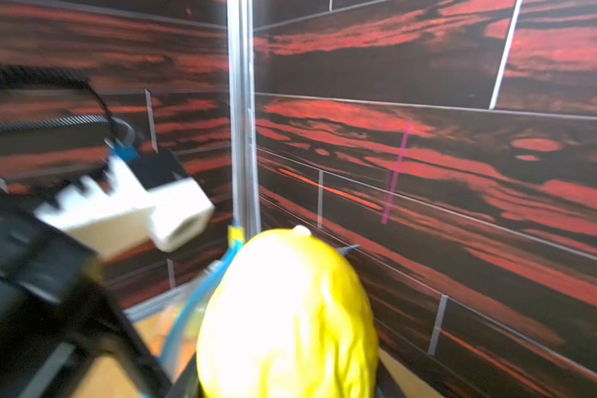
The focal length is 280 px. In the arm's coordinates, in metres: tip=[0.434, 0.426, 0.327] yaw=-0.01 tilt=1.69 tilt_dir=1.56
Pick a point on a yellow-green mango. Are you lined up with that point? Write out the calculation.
Yellow-green mango: at (287, 335)
Going straight down, the gripper lands at: (273, 362)
Offset right in the picture ≈ 0.002 m
Offset up in the picture ≈ -0.018 m (as if seen from straight overhead; perspective puts the point's pixel above the landing spot)
Picture right, in the arm's axes = (cos(yaw), sin(yaw)) = (cos(-0.01), sin(-0.01)) = (1.000, -0.010)
Picture up, in the arm's axes = (-sin(yaw), cos(yaw)) = (0.010, 1.000)
Move = offset right · picture right + offset up · picture up = 0.002 · (1.000, -0.010) + (-0.018) · (0.010, 1.000) = (0.002, -0.018) m
New position = tip + move = (0.434, 0.426) + (0.002, -0.018) = (0.436, 0.408) m
Distance to move = √(0.002² + (-0.018)²) = 0.018 m
Lined up (within 0.02 m)? 0.018 < 0.02, so yes
